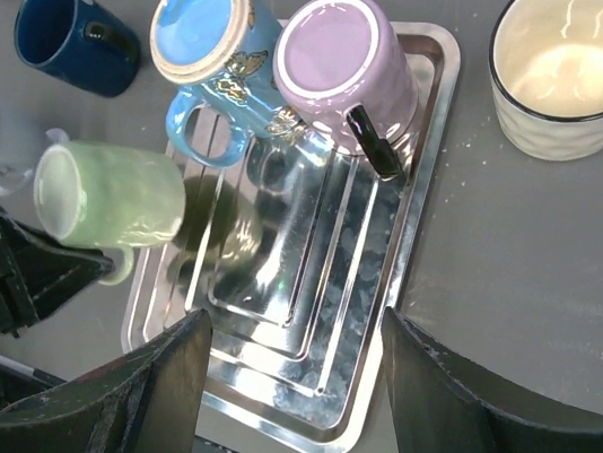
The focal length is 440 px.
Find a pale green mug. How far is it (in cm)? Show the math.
Pixel: (102, 197)
Edges: (63, 244), (149, 152)
Apparent size = √((149 − 63)² + (244 − 152)²) = 126 px
Physical size ≈ 9.8 cm
Depth = focal length × physical size ÷ apparent size = 440 × 9.8 ÷ 126 = 34.2 cm
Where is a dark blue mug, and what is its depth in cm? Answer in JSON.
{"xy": [95, 38], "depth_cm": 41.8}
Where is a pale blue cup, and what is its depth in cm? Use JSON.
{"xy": [215, 35], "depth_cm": 28.8}
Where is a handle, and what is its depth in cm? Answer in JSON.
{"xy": [378, 149], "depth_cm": 29.7}
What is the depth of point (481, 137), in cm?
32.3
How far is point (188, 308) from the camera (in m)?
0.422
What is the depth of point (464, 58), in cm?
33.3
